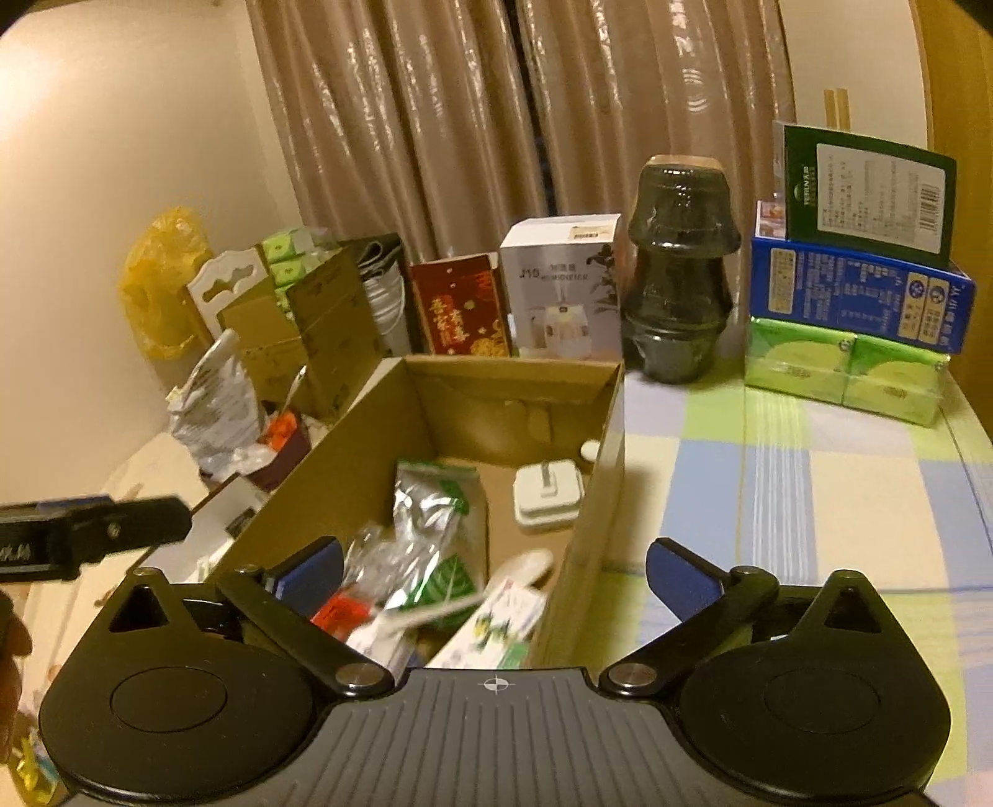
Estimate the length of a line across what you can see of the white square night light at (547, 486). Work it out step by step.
Physical size ≈ 6.1 cm
Edge pixels: (545, 463), (551, 529)
Size in pixels = √((551 - 545)² + (529 - 463)²) = 66 px
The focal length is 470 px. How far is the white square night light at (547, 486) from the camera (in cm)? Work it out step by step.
Distance from the camera = focal length · physical size / size in pixels = 470 · 6.1 / 66 = 43.4 cm
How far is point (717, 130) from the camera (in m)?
1.02
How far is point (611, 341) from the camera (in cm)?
54.9
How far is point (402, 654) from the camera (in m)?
0.29
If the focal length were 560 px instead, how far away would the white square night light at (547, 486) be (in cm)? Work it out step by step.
Distance from the camera = focal length · physical size / size in pixels = 560 · 6.1 / 66 = 51.8 cm
